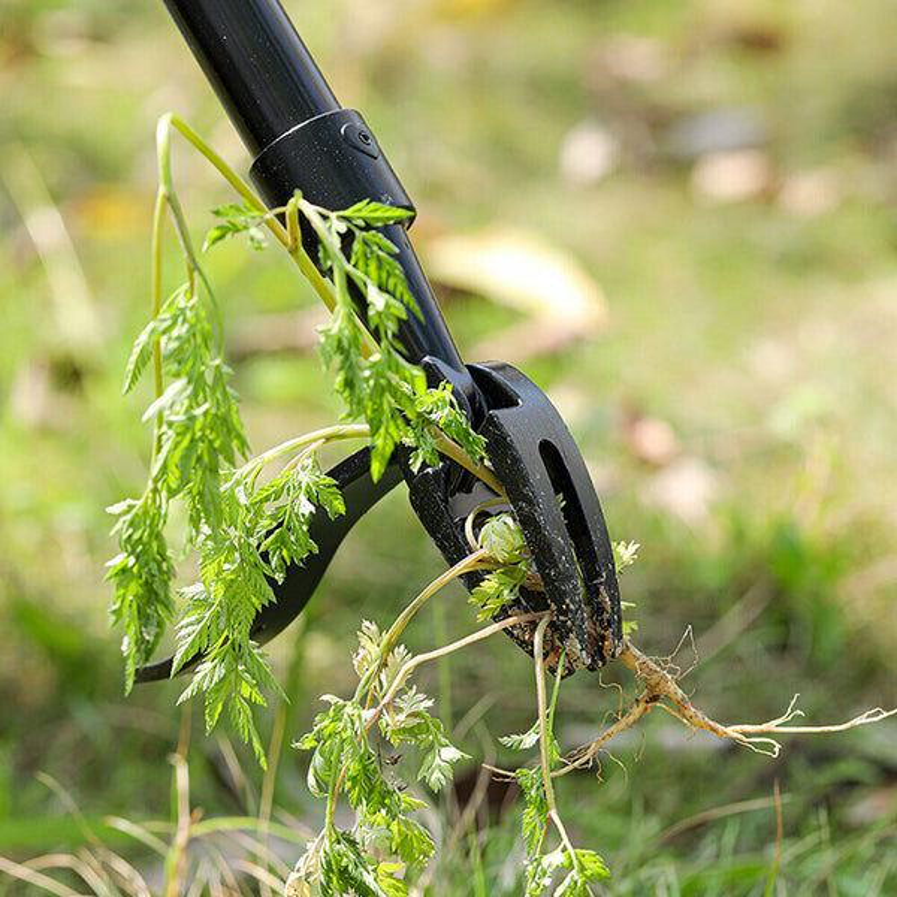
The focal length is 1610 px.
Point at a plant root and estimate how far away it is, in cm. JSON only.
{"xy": [695, 718], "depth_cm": 50.5}
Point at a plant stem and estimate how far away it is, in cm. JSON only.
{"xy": [543, 710], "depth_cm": 46.7}
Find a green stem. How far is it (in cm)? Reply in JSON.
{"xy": [156, 310], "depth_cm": 44.6}
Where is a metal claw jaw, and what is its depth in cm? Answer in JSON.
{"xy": [538, 515], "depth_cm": 45.6}
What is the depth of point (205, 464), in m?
0.41
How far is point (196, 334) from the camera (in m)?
0.41
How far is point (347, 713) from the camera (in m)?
0.46
